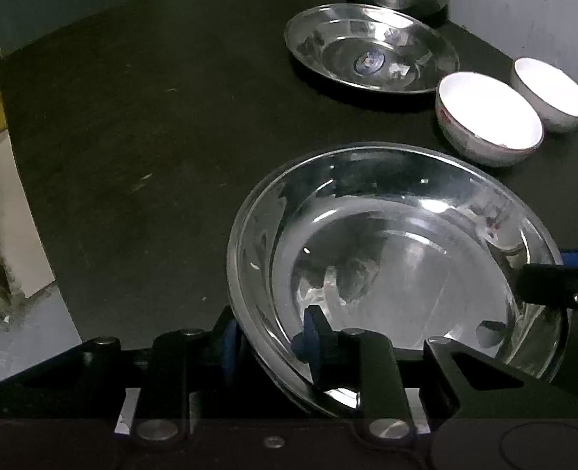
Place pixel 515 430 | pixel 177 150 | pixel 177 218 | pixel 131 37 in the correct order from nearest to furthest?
pixel 515 430 < pixel 177 218 < pixel 177 150 < pixel 131 37

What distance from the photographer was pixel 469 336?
181 mm

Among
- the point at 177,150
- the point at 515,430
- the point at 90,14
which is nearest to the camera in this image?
the point at 515,430

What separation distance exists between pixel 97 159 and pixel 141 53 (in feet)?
0.470

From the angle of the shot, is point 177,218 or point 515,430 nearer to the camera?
point 515,430

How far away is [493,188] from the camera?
0.650 ft

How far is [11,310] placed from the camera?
3.063 feet

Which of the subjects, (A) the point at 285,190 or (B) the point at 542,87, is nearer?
(A) the point at 285,190

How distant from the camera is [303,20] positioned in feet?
1.067

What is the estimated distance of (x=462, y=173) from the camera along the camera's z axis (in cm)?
20.6

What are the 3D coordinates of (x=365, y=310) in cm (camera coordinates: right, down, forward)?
(3.6, 3.6, 18.4)

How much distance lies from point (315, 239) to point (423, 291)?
0.062m

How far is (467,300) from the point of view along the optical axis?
189 mm

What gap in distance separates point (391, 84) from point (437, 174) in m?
0.140

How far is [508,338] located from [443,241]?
0.210 feet

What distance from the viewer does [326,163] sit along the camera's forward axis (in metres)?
0.202

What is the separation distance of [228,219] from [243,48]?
198 mm

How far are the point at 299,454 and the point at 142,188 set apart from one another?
8.87 inches

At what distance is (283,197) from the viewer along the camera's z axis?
0.622ft

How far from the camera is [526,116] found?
10.00 inches

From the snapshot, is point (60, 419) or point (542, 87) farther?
point (542, 87)

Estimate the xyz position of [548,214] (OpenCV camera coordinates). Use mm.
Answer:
(191, -13, 247)

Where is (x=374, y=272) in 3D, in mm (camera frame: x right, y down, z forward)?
(43, 19, 195)
